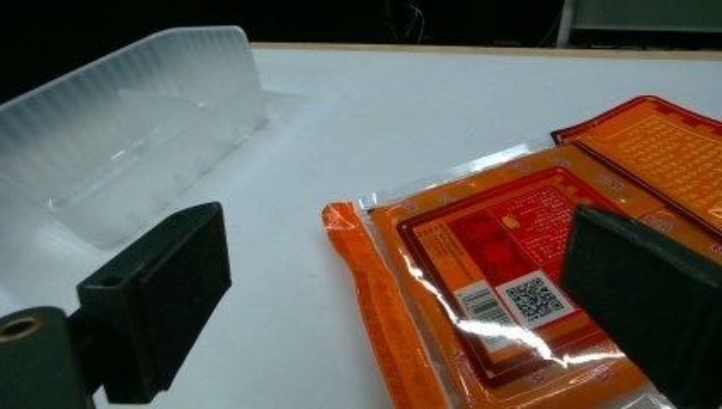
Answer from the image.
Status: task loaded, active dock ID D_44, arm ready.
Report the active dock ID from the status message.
The active dock ID is D_44.

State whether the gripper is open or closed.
Open.

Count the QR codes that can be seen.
One.

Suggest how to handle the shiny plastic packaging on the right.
Grip it gently by an edge.

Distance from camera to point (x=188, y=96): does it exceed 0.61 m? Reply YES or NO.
NO

